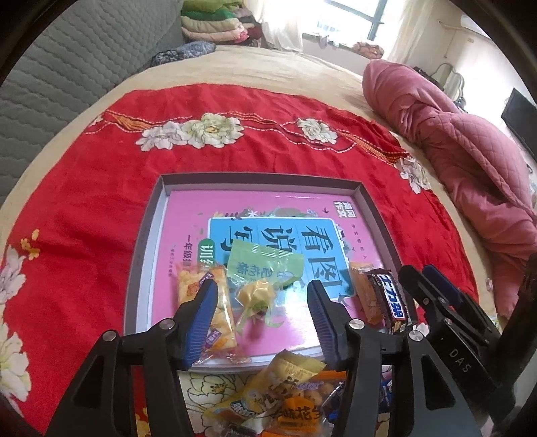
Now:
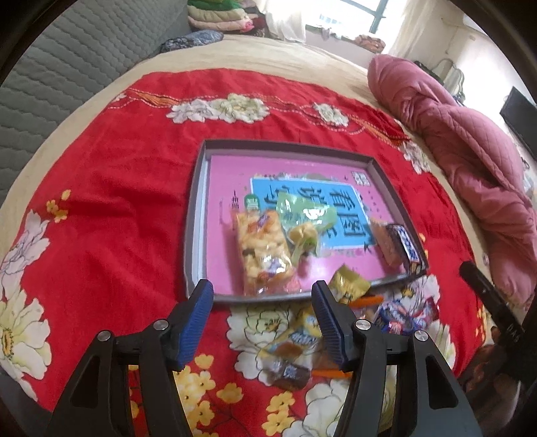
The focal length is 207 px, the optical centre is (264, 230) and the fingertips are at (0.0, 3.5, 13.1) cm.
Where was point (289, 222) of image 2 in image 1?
[243, 275]
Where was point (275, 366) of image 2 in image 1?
[217, 428]
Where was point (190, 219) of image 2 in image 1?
[134, 274]
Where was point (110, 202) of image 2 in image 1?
[69, 245]
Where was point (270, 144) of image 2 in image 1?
[235, 175]
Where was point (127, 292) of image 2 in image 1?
[82, 342]
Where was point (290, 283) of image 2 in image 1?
[233, 353]
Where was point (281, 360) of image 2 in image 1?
[225, 423]
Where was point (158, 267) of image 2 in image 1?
[109, 318]
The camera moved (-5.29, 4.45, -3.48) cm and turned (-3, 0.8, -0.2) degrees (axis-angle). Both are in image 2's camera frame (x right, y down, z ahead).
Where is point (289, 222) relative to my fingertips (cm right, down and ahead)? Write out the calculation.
In image 1: (243, 275)
Lens distortion: small
Without the rotation = (243, 275) rotated by (3, -0.8, 0.2) degrees = (240, 264)
Parallax in x = 240 - 289 = -49 px
Pixels from centre = 240 - 264 = -24 px
Depth = (focal length × move right - pixels from centre × move ahead) / parallax = (207 × (-5.29) - (-24) × (-3.48)) / (-49) = (-1095.03 - 83.52) / (-49) = -1178.55 / (-49) = 24.1 cm
Right of the camera = (x - centre x) × depth / focal length = (289 - 264) × 24.1 / 207 = 2.9 cm
Down from the camera = (y - centre y) × depth / focal length = (222 - 230) × 24.1 / 207 = -0.9 cm
From the fingertips = (right, down, depth) - fingertips = (2.9, -0.9, 24.1) - (0.0, 3.5, 13.1) = (2.9, -4.4, 11.0) cm
Would closing now pinch that exact spot? no
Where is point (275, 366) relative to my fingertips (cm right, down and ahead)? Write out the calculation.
In image 1: (217, 428)
Lens distortion: too large to triangulate
Depth ≈ 15.8 cm
Right of the camera ≈ 1.0 cm
Down from the camera ≈ 12.3 cm
From the fingertips = (right, down, depth) - fingertips = (1.0, 12.3, 15.8) - (0.0, 3.5, 13.1) = (1.0, 8.8, 2.7) cm
Would closing now pinch that exact spot? no
